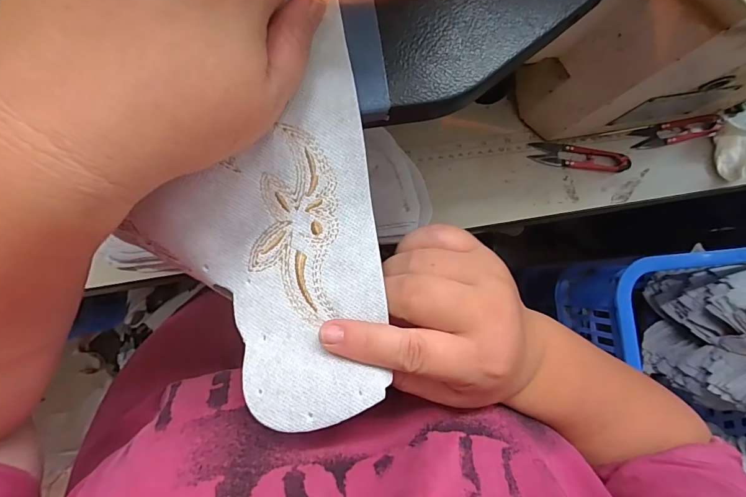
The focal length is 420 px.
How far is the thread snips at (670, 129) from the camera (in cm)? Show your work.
Edges: (630, 135), (722, 117)
Physical span ≈ 9.8 cm
Span in pixels = √((722 − 630)² + (135 − 117)²) = 94 px
Distance from the camera = focal length × physical span / span in pixels = 420 × 9.8 / 94 = 43.8 cm
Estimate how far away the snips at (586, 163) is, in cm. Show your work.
Edges: (529, 146), (630, 159)
Physical span ≈ 10.1 cm
Span in pixels = √((630 − 529)² + (159 − 146)²) = 102 px
Distance from the camera = focal length × physical span / span in pixels = 420 × 10.1 / 102 = 41.6 cm
